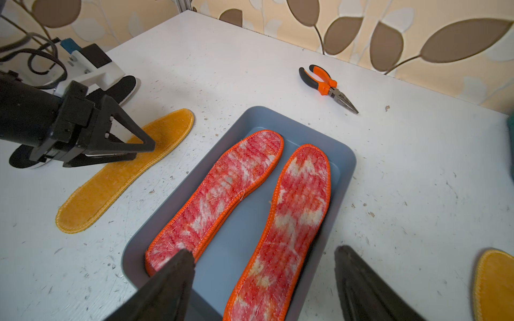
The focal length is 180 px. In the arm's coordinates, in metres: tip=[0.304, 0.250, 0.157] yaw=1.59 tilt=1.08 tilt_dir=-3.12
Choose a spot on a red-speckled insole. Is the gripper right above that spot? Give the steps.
Red-speckled insole: at (243, 167)
Where the gripper would land: (262, 277)
Offset right in the picture ≈ -0.028 m
Offset up in the picture ≈ 0.130 m
Picture right, in the arm's axes = (cos(yaw), sin(yaw)) = (cos(1.59), sin(1.59)) = (-0.019, 1.000)
Picture up, in the arm's axes = (-sin(yaw), cos(yaw)) = (-1.000, -0.019)
Move = offset right × picture right + offset up × picture up = -0.028 × (-0.019, 1.000) + 0.130 × (-1.000, -0.019) = (-0.129, -0.030) m
Target = tip + move = (0.304, 0.250) + (-0.129, -0.030) = (0.175, 0.220) m
Distance to move = √((-0.129)² + (-0.030)²) = 0.132 m
Lined up (within 0.02 m)? 0.132 ≥ 0.02, so no
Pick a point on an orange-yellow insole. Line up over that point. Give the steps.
Orange-yellow insole: at (90, 201)
Where the gripper would land: (262, 277)
Offset right in the picture ≈ -0.247 m
Offset up in the picture ≈ 0.085 m
Picture right, in the arm's axes = (cos(yaw), sin(yaw)) = (cos(1.59), sin(1.59)) = (-0.019, 1.000)
Picture up, in the arm's axes = (-sin(yaw), cos(yaw)) = (-1.000, -0.019)
Move = offset right × picture right + offset up × picture up = -0.247 × (-0.019, 1.000) + 0.085 × (-1.000, -0.019) = (-0.080, -0.249) m
Target = tip + move = (0.304, 0.250) + (-0.080, -0.249) = (0.224, 0.001) m
Distance to move = √((-0.080)² + (-0.249)²) = 0.262 m
Lined up before the move (within 0.02 m)? 0.262 ≥ 0.02, so no
